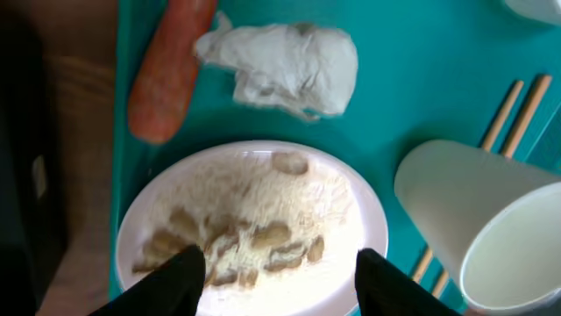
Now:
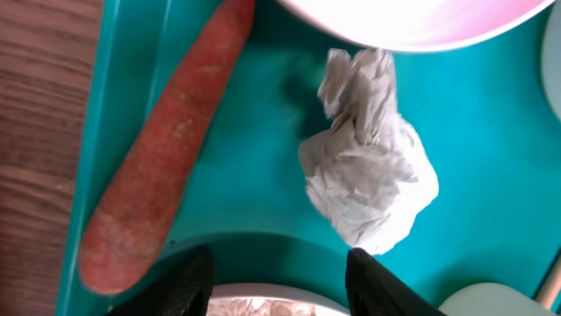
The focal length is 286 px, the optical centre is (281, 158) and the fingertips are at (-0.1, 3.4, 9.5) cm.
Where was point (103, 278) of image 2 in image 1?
[150, 128]
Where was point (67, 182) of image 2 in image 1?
[105, 65]
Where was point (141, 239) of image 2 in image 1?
[175, 97]
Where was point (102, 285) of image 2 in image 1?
[149, 134]
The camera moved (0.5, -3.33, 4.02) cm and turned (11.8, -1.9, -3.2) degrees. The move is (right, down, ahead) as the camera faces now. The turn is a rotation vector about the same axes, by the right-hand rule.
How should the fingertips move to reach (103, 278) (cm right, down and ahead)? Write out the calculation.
Match in image 1: (150, 128)
Lens distortion: small
Corrected for the turn = (150, 128) rotated by (-11.8, 1.9, 3.2) degrees = (162, 180)
Shift in y = 180 - 278 = -98 px
Pixels from centre = 180 - 158 = 22 px
Depth = (focal length * move down - pixels from centre * move ahead) / shift = (286 * (-3.33) - 22 * 4.02) / (-98) = (-952.38 - 88.44) / (-98) = -1040.82 / (-98) = 10.6 cm
Right of the camera = (x - centre x) * depth / focal length = (103 - 281) * 10.6 / 286 = -6.6 cm
Down from the camera = (y - centre y) * depth / focal length = (278 - 158) * 10.6 / 286 = 4.4 cm
From the fingertips = (right, down, depth) - fingertips = (-6.6, 4.4, 10.6) - (-0.1, 3.4, 9.5) = (-6.5, 1.0, 1.1) cm
Is that point where the fingertips would close? no
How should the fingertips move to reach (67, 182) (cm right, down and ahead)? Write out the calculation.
Match in image 1: (105, 65)
Lens distortion: small
Corrected for the turn = (105, 65) rotated by (-11.8, 1.9, 3.2) degrees = (129, 119)
Shift in y = 119 - 182 = -63 px
Pixels from centre = 119 - 158 = -39 px
Depth = (focal length * move down - pixels from centre * move ahead) / shift = (286 * (-3.33) - (-39) * 4.02) / (-63) = (-952.38 - (-156.78)) / (-63) = -795.6 / (-63) = 12.6 cm
Right of the camera ≈ -9.6 cm
Down from the camera ≈ 1.0 cm
From the fingertips = (right, down, depth) - fingertips = (-9.6, 1.0, 12.6) - (-0.1, 3.4, 9.5) = (-9.5, -2.4, 3.1) cm
Is that point where the fingertips would close? no
